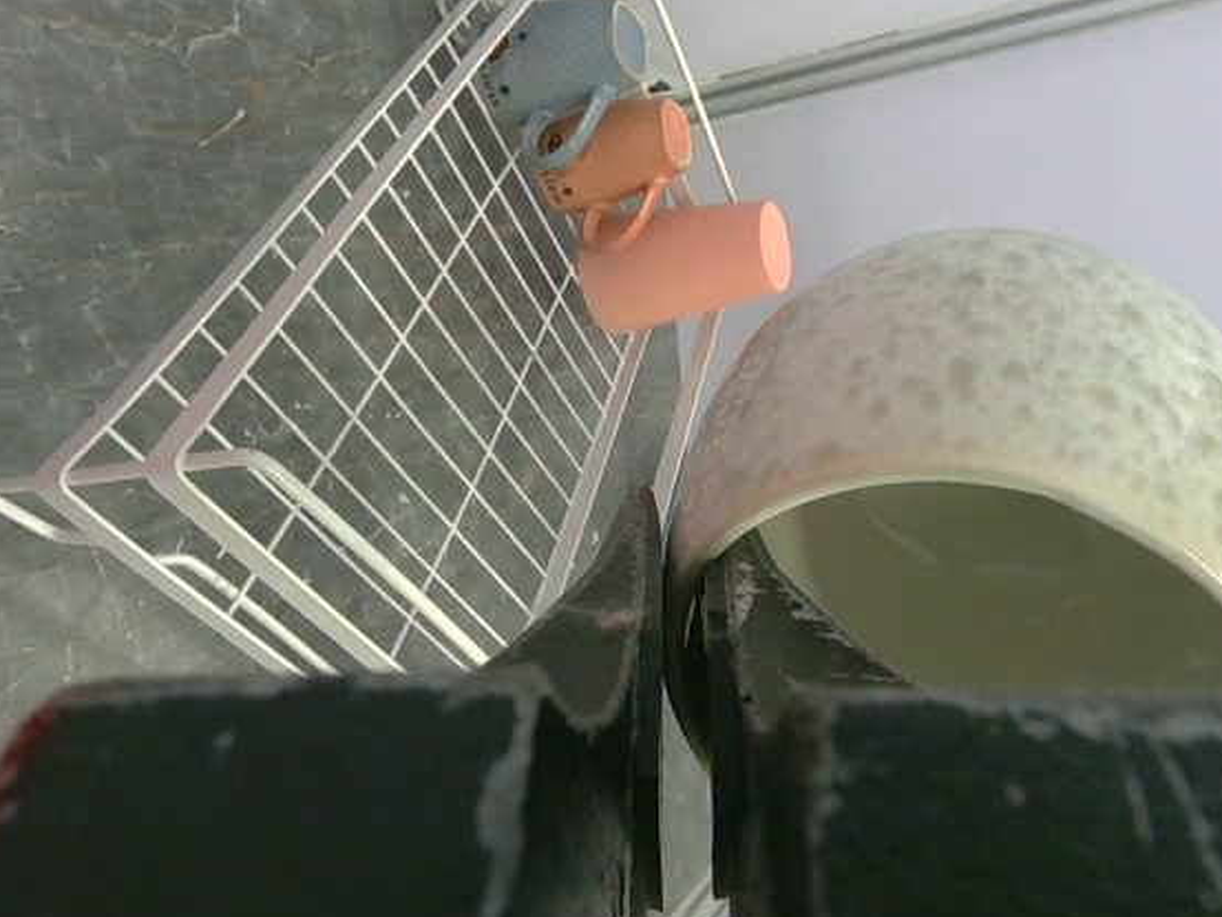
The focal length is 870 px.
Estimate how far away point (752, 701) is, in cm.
6.9
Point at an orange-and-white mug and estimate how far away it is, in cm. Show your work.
Pixel: (637, 151)
Edges: (581, 210), (685, 115)
Span in the image = √((685 - 581)² + (210 - 115)²) = 141 px
True span ≈ 9.0 cm
Depth = focal length × true span / span in the image = 870 × 9.0 / 141 = 55.5 cm
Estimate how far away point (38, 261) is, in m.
0.314
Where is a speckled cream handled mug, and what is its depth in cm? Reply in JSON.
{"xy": [995, 449], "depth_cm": 9.7}
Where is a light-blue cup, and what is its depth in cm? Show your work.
Pixel: (573, 56)
Edges: (517, 123), (622, 1)
Span in the image = √((622 - 517)² + (123 - 1)²) = 161 px
True span ≈ 9.3 cm
Depth = focal length × true span / span in the image = 870 × 9.3 / 161 = 50.3 cm
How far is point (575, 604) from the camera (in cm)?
9.7
